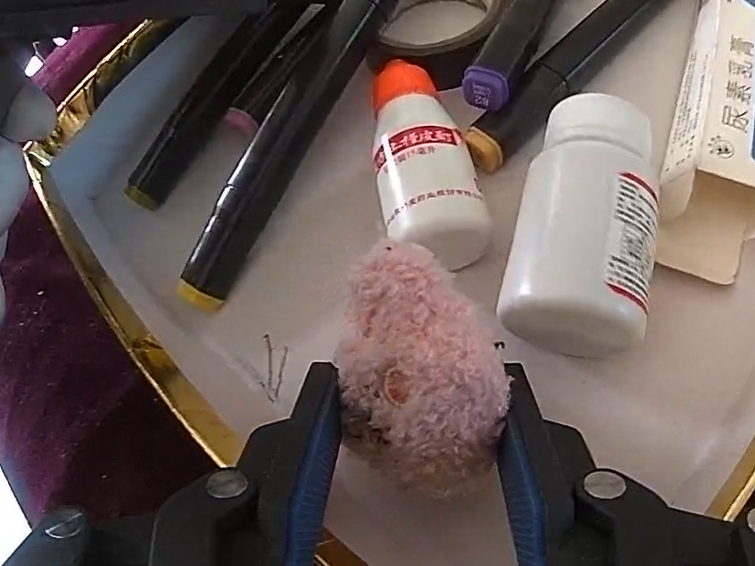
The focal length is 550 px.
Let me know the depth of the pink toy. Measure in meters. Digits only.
0.096
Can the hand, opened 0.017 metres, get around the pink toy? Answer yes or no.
No.
